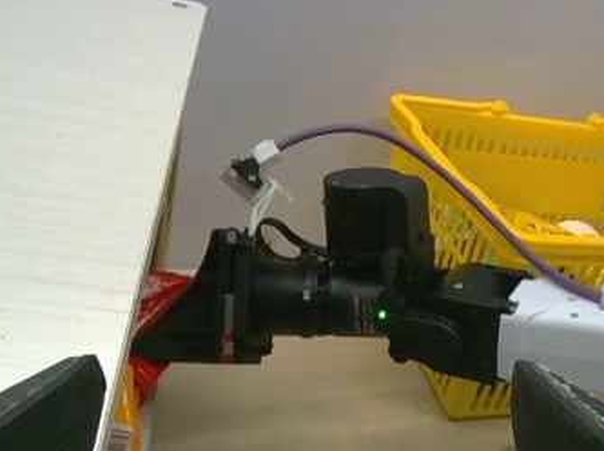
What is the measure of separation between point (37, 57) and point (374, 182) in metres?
0.217

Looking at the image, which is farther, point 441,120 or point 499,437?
point 441,120

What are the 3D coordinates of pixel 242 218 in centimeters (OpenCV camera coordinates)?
(-7.0, -0.8, 85.2)

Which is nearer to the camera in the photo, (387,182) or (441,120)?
(387,182)

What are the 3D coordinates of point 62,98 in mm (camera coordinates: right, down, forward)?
(-115, -61, 351)

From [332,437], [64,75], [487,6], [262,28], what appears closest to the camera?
[64,75]

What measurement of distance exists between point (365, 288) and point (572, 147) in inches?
20.67

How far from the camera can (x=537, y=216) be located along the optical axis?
2.839 feet

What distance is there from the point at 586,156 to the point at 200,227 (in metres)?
0.503

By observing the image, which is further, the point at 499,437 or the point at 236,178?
the point at 499,437

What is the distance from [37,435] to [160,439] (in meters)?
0.536

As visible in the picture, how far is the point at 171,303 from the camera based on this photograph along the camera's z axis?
0.533 meters

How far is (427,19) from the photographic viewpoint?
0.794m

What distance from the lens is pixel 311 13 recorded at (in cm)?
75.1

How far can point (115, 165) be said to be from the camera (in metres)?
0.301

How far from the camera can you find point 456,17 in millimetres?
802

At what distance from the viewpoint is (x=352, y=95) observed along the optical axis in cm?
81.4

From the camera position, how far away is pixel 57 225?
254 mm

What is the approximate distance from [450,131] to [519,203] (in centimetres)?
15.4

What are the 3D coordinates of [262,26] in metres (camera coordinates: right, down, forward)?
(-0.040, -0.205, 0.743)

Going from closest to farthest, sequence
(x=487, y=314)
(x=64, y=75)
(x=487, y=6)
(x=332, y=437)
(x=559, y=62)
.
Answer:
(x=64, y=75) < (x=487, y=314) < (x=332, y=437) < (x=487, y=6) < (x=559, y=62)

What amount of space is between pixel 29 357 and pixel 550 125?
2.607 ft

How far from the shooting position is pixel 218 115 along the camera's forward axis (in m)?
0.779
